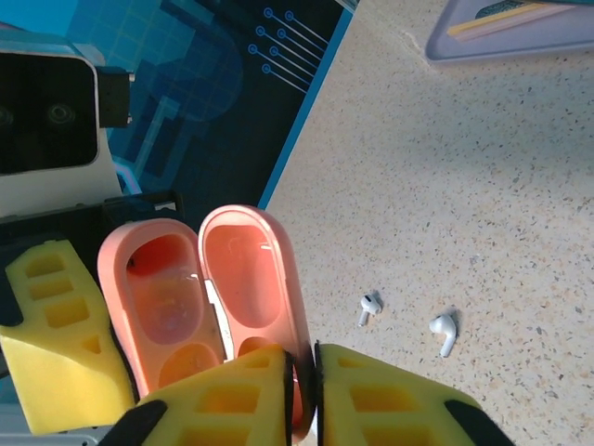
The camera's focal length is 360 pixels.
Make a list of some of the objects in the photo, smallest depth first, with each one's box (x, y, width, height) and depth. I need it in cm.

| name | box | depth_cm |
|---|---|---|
| white wireless earbud | [430, 314, 27, 44] | 28.4 |
| lavender plastic tray | [425, 0, 169, 63] | 28.6 |
| white wireless earbud | [358, 294, 24, 33] | 36.1 |
| blue desk mat | [0, 0, 352, 230] | 69.3 |

